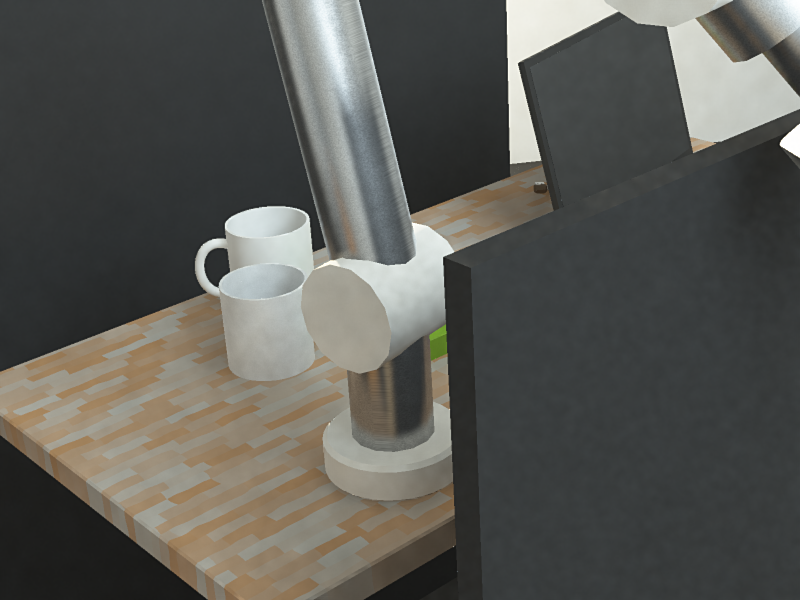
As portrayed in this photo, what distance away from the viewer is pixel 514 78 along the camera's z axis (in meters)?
4.276

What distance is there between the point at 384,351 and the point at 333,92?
0.202 meters

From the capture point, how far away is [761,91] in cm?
442.7

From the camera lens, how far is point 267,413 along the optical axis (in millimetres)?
1250

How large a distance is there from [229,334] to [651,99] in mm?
690

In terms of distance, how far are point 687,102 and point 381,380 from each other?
3528 mm

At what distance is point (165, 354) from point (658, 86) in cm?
74.6

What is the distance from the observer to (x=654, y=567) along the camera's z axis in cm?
85.1

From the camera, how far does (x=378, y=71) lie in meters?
1.957

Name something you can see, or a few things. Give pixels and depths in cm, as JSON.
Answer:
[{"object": "mug", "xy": [266, 323], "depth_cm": 128.1}]

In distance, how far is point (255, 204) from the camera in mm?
1878

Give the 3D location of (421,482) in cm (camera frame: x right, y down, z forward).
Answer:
(1.8, 15.0, 110.0)

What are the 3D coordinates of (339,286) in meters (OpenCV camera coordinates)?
(-0.047, -0.011, 1.044)

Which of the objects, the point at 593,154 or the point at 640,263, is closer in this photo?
the point at 640,263

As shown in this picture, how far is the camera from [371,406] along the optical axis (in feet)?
3.598

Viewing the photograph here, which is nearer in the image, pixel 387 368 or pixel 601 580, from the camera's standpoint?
pixel 601 580

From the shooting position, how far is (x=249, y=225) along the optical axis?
1.461 m

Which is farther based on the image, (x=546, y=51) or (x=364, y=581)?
(x=546, y=51)
